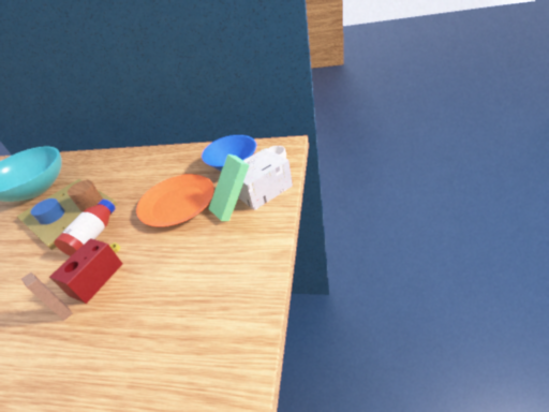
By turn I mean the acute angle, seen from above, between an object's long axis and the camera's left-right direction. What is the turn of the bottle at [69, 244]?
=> around 73 degrees
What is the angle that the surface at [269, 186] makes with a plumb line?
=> around 0 degrees
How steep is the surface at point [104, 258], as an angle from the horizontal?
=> around 90 degrees
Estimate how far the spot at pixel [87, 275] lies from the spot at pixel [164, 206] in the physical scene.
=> around 18.8 centimeters
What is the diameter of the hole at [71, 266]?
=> around 2.0 centimeters
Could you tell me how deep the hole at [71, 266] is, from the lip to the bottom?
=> around 1.2 centimeters
